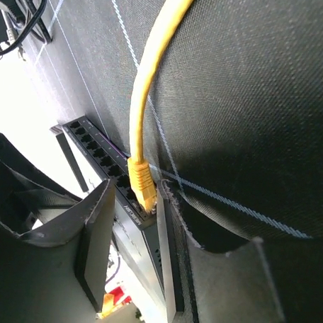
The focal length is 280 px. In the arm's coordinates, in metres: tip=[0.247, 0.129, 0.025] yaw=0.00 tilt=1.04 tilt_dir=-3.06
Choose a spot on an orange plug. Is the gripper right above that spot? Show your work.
Orange plug: at (142, 183)
Spot straight below the gripper: (137, 184)
Gap right in the image ~ 0.002 m
Gap up in the image ~ 0.002 m
Image right, in the arm's axes = (cos(yaw), sin(yaw)) = (cos(0.00), sin(0.00)) = (1.000, 0.000)
Image up, in the arm's axes = (-sin(yaw), cos(yaw)) = (0.000, 1.000)
Move = gap right * image right + gap up * image up = 0.002 * (1.000, 0.000) + 0.002 * (0.000, 1.000) = (0.002, 0.002) m
New position = tip + move = (0.247, 0.129) + (0.002, 0.002) = (0.249, 0.131) m
Distance to move = sqrt(0.002**2 + 0.002**2) = 0.003 m
Lined up (within 0.02 m)? 0.003 < 0.02, so yes
